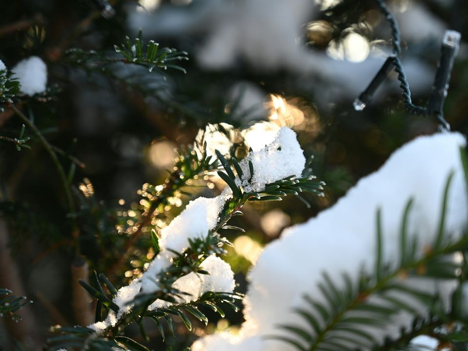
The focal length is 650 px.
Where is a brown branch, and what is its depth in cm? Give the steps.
Pixel: (81, 293)
Opposite edges: (77, 257), (84, 325)
Size in pixels = sqrt((84 - 77)**2 + (325 - 257)**2) = 68 px
True size ~ 5.7 cm
Distance = focal length * true size / size in pixels = 650 * 5.7 / 68 = 54.5 cm
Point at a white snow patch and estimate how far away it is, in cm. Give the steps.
Pixel: (273, 162)
Opposite edges: (242, 185), (298, 143)
Size in pixels = sqrt((298 - 242)**2 + (185 - 143)**2) = 70 px
True size ~ 5.0 cm
Distance = focal length * true size / size in pixels = 650 * 5.0 / 70 = 46.4 cm
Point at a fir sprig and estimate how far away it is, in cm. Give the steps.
Pixel: (130, 56)
Opposite edges: (68, 56), (186, 56)
Size in pixels = 186 - 68 = 118 px
True size ~ 9.3 cm
Distance = focal length * true size / size in pixels = 650 * 9.3 / 118 = 51.2 cm
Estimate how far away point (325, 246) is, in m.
0.434
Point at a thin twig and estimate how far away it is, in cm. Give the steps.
Pixel: (58, 168)
Opposite edges: (12, 104), (78, 254)
Size in pixels = sqrt((78 - 12)**2 + (254 - 104)**2) = 164 px
True size ~ 13.2 cm
Distance = focal length * true size / size in pixels = 650 * 13.2 / 164 = 52.3 cm
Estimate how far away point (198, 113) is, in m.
0.725
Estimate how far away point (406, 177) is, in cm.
44.7
